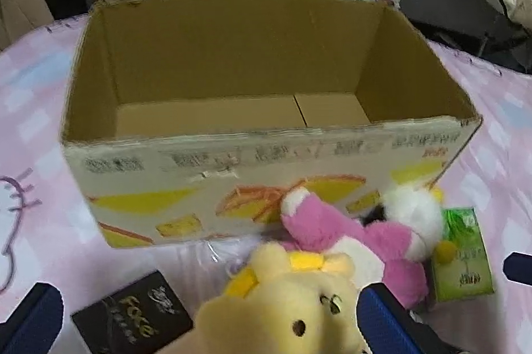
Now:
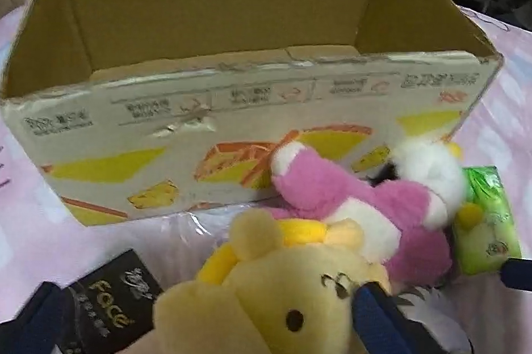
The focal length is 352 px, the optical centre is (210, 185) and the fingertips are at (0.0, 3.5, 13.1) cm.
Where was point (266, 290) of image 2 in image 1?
[279, 304]
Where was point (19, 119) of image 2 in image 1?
[80, 159]
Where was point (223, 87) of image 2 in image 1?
[250, 146]
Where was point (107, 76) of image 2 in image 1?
[137, 116]
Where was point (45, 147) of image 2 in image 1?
[97, 182]
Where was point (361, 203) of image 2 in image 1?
[353, 240]
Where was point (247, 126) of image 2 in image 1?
[265, 175]
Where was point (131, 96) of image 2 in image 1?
[178, 148]
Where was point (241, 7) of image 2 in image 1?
[257, 57]
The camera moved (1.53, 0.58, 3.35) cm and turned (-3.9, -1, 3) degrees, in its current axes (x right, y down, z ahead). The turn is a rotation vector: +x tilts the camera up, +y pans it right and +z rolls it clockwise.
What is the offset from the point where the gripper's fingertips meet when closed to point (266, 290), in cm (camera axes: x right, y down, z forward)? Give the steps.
In image 1: (279, 304)
Lens distortion: too large to triangulate
Depth ~ 9.8 cm
Right of the camera ~ 1.6 cm
Down from the camera ~ 3.1 cm
Offset = (right, down, depth) - fingertips = (1.6, 3.1, 9.8) - (0.0, 3.5, 13.1) = (1.6, -0.4, -3.3) cm
Between the fingers? maybe
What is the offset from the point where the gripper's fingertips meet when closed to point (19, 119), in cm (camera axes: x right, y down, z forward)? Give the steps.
In image 1: (80, 159)
Lens distortion: too large to triangulate
Depth ~ 11.6 cm
Right of the camera ~ -7.1 cm
Down from the camera ~ -2.5 cm
Offset = (right, down, depth) - fingertips = (-7.1, -2.5, 11.6) - (0.0, 3.5, 13.1) = (-7.1, -6.0, -1.5) cm
Between the fingers? no
